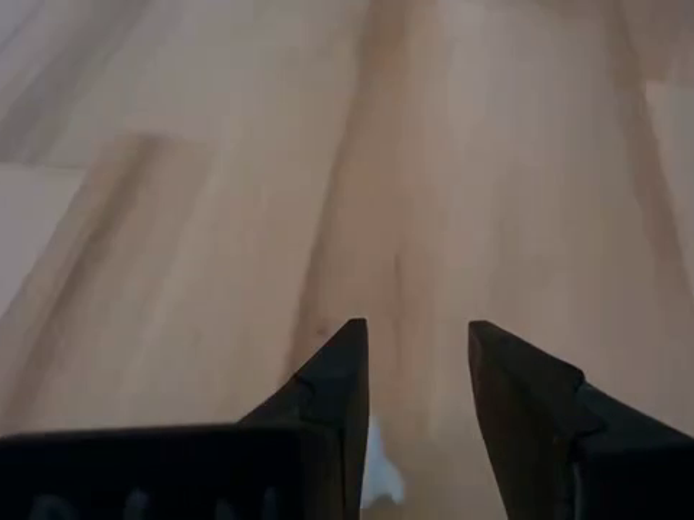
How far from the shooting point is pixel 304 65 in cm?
22.5

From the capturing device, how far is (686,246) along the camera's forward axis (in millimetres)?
169

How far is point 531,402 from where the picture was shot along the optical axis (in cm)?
7.2

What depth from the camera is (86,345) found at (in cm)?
15.6

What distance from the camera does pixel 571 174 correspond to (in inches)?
7.42

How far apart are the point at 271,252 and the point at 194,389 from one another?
0.053 meters

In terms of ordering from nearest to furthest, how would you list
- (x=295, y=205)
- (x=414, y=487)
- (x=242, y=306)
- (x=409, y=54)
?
(x=414, y=487), (x=242, y=306), (x=295, y=205), (x=409, y=54)

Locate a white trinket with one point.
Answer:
(380, 470)

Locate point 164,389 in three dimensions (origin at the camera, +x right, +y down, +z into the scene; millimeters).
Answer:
(-55, 39, 148)

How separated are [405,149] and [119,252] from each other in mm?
116

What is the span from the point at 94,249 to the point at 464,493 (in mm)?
148

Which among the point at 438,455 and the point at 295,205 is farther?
the point at 295,205

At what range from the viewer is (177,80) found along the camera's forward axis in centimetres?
22.1

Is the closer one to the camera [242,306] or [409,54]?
[242,306]

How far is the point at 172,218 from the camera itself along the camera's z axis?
0.594 feet

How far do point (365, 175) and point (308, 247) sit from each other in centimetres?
4.0

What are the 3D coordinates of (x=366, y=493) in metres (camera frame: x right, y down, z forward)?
(0.006, 0.065, 0.130)

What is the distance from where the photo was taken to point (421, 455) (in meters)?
0.135
